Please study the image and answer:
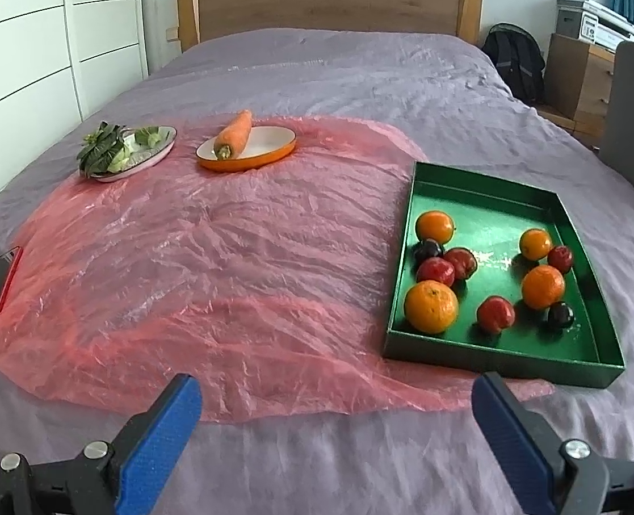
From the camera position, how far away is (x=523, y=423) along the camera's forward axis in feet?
0.238

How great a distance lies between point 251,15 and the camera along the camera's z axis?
4.751 ft

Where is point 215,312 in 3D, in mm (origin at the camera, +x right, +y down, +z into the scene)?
(-86, 45, 285)

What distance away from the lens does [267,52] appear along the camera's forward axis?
122.5 centimetres

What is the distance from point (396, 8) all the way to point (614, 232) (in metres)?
1.537

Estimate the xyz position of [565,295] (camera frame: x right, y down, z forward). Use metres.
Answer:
(0.262, 0.037, 0.300)

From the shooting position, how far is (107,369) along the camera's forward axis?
0.241 metres

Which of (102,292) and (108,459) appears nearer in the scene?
(108,459)

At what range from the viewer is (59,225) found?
0.418 metres

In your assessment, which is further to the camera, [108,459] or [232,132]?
[232,132]

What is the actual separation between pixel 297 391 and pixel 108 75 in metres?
1.812

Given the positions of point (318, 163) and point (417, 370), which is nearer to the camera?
point (417, 370)

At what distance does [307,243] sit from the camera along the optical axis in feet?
1.161

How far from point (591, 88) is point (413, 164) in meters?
1.478

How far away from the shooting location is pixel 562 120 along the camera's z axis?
127.2 cm

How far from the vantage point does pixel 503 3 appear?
126.6 centimetres

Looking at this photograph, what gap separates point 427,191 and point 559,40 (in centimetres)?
172.2

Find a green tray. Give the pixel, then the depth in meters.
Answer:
(546, 201), 0.420 meters
